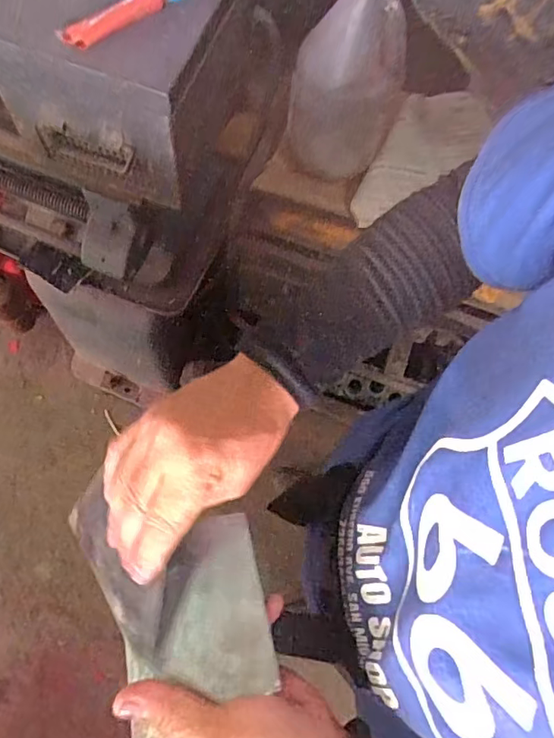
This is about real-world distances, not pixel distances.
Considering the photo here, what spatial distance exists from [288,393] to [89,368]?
1.114m

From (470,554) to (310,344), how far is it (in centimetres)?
95.0

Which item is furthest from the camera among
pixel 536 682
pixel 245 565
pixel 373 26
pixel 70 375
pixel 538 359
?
pixel 70 375

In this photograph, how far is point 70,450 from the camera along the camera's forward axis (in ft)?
4.317

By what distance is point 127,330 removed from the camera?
3.346 feet

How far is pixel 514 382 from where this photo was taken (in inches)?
9.44

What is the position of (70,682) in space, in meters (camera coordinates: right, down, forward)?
(-0.497, 0.750, 1.222)

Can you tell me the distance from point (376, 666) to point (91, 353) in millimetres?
1117

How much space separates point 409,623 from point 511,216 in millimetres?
230

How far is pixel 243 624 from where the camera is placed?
308 mm

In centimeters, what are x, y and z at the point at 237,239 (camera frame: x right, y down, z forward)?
(-7.2, -23.0, 90.7)

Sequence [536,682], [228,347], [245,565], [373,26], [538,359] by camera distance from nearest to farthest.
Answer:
1. [536,682]
2. [538,359]
3. [245,565]
4. [373,26]
5. [228,347]

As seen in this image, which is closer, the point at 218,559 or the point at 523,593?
the point at 523,593

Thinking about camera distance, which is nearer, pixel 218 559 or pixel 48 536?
pixel 218 559

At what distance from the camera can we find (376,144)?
0.864 m

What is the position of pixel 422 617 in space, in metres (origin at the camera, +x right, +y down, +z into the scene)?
(0.073, 0.125, 0.264)

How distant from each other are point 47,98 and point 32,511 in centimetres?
105.7

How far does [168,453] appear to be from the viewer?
0.934 ft

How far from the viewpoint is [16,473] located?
1292mm

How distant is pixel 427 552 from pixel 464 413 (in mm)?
76

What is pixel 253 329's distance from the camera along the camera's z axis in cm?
113.1

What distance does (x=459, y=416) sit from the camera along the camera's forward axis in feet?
0.905

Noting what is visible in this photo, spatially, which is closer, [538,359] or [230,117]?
[538,359]
